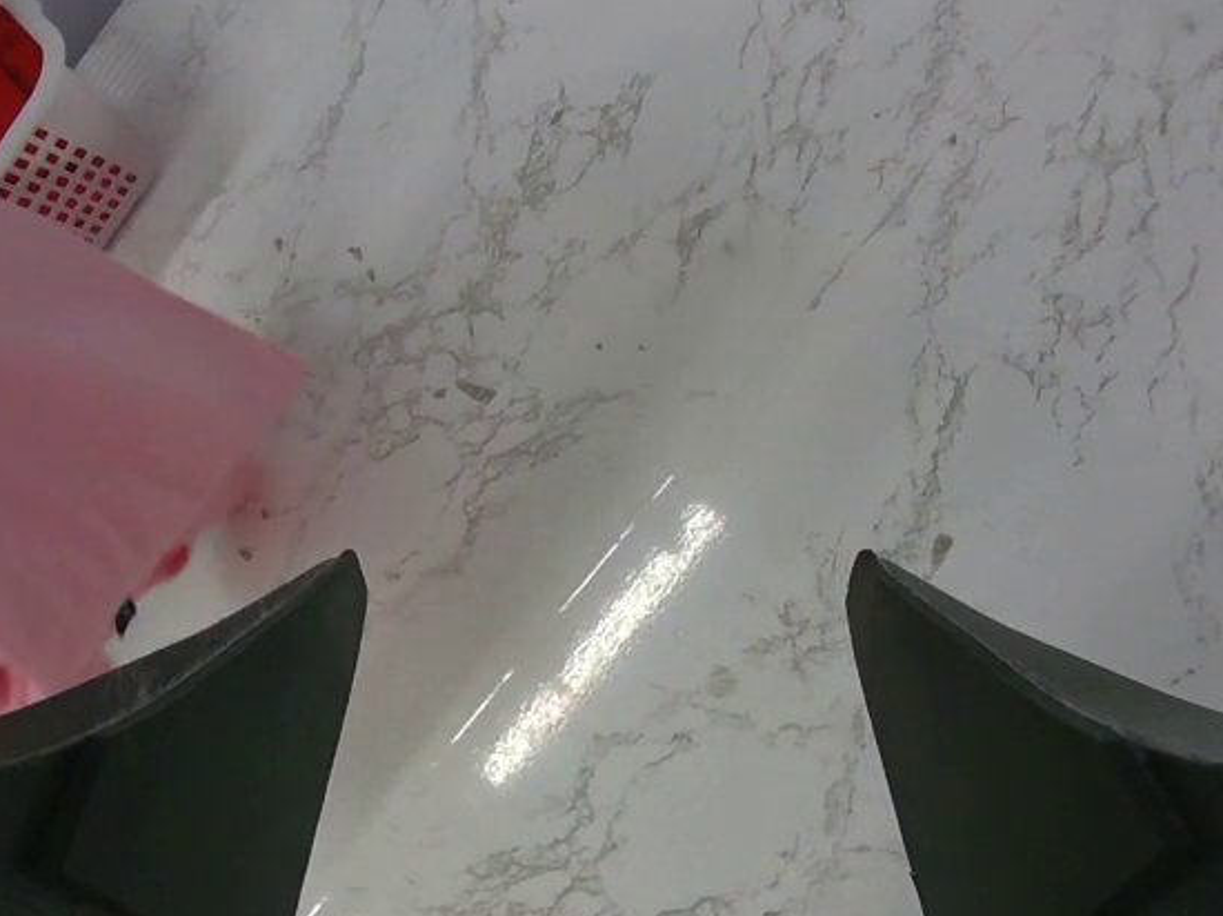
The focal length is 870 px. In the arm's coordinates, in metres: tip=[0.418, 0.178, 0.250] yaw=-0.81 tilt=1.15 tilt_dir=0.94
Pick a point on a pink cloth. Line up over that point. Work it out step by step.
Pink cloth: at (27, 503)
Going straight down, the gripper lands at: (815, 644)
Error right in the image ≈ -0.238 m
Error up in the image ≈ 0.044 m
Image right, in the arm's axes = (cos(yaw), sin(yaw)) = (cos(-0.81), sin(-0.81)) = (0.689, -0.724)
Image up, in the arm's axes = (-sin(yaw), cos(yaw)) = (0.724, 0.689)
Move = error right × image right + error up × image up = -0.238 × (0.689, -0.724) + 0.044 × (0.724, 0.689) = (-0.132, 0.203) m
Target = tip + move = (0.418, 0.178) + (-0.132, 0.203) = (0.286, 0.381) m
Length of the move = √((-0.132)² + 0.203²) = 0.242 m
Lined up before the move (within 0.02 m)? 0.242 ≥ 0.02, so no
